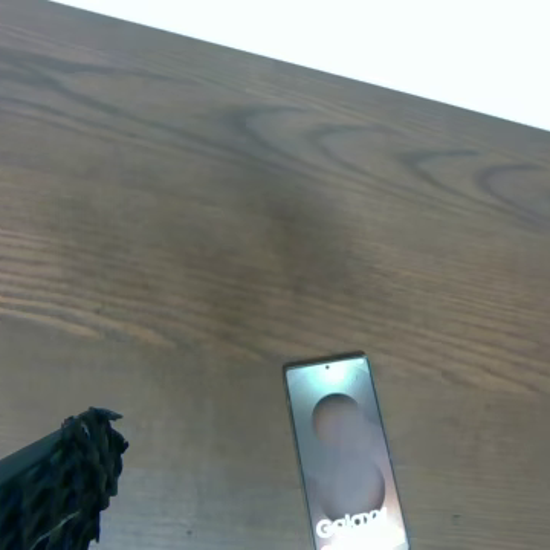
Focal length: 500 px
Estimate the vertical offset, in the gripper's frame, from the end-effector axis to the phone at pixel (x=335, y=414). down 224 mm
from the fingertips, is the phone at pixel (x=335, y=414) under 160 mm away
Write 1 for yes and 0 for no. 0
